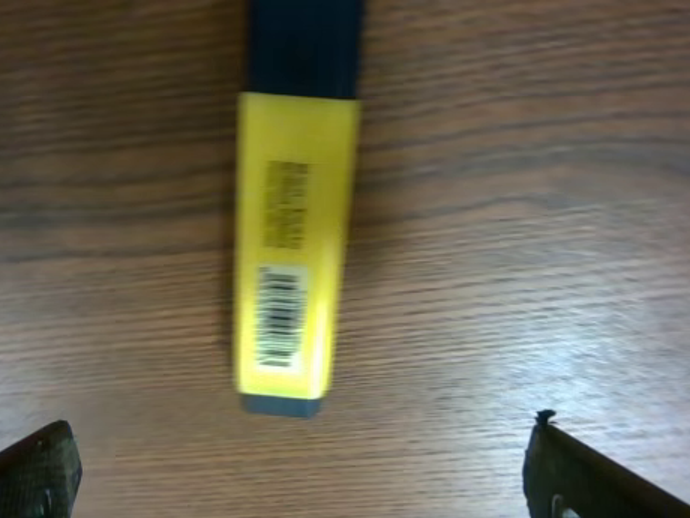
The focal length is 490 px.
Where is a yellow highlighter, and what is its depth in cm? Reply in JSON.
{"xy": [299, 99], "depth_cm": 10.3}
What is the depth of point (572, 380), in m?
0.140
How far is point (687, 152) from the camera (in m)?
0.119
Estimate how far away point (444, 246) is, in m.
0.129
